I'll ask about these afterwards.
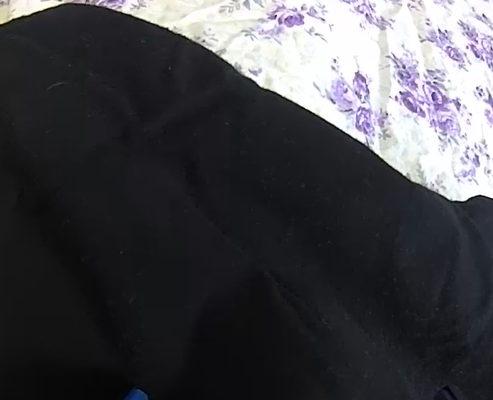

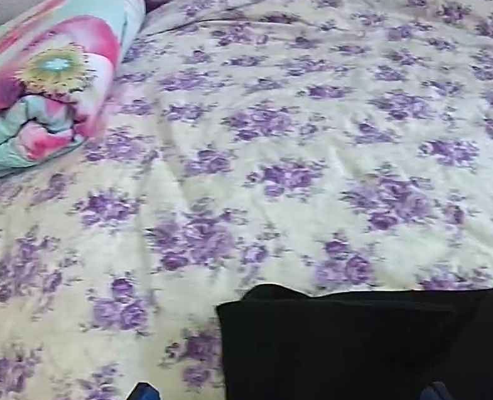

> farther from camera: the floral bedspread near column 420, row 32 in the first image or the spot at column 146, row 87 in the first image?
The floral bedspread near column 420, row 32 in the first image.
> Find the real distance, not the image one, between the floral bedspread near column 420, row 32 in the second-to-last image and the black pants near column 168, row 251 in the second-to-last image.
280 millimeters.
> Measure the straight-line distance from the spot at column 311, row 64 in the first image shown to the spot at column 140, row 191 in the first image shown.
131 millimeters.
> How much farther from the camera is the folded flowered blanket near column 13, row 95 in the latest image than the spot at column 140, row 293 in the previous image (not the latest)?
256 millimeters.
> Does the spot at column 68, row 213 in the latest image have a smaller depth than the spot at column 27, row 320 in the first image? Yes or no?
No.
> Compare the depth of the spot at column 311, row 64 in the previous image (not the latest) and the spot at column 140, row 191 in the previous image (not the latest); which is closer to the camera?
The spot at column 140, row 191 in the previous image (not the latest).
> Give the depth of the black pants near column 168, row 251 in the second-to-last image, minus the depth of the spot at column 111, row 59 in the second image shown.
-356 millimeters.
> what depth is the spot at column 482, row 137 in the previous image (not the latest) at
251 millimeters.
